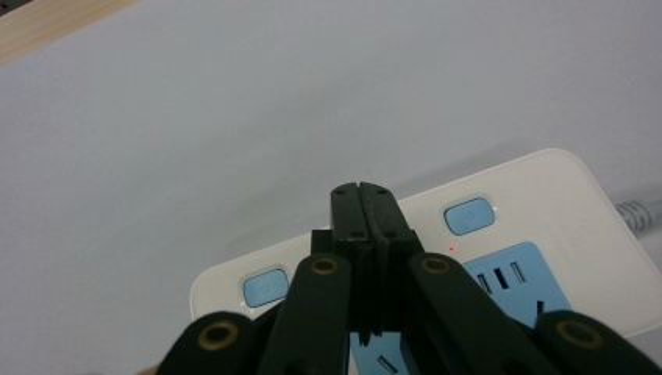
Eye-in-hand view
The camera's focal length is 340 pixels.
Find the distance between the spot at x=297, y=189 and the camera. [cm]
About 17.9 cm.

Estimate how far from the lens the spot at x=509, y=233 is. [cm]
Approximately 12.7 cm.

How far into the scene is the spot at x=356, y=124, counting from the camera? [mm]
About 188 mm from the camera.

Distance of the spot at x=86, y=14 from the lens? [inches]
Its depth is about 11.4 in.

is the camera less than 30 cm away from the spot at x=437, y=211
yes

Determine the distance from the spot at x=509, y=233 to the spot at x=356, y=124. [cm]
Roughly 9.7 cm.

